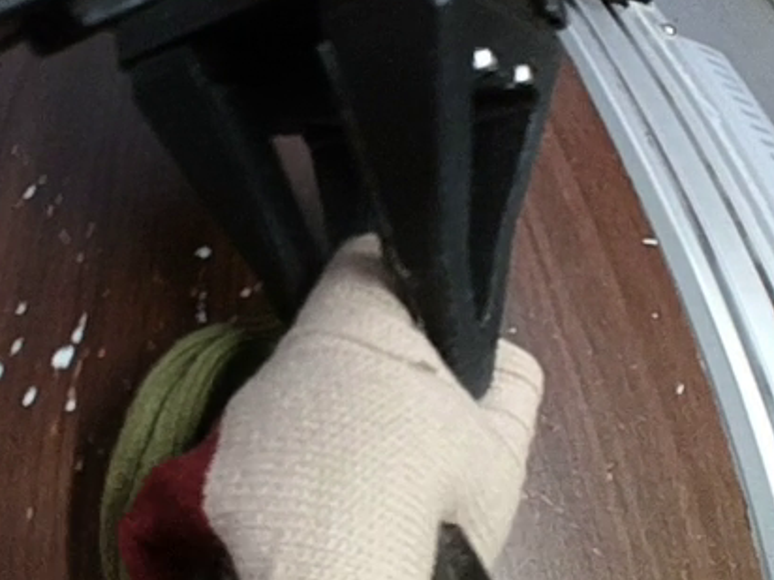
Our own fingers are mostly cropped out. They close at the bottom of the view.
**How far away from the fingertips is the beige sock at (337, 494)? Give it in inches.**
1.1

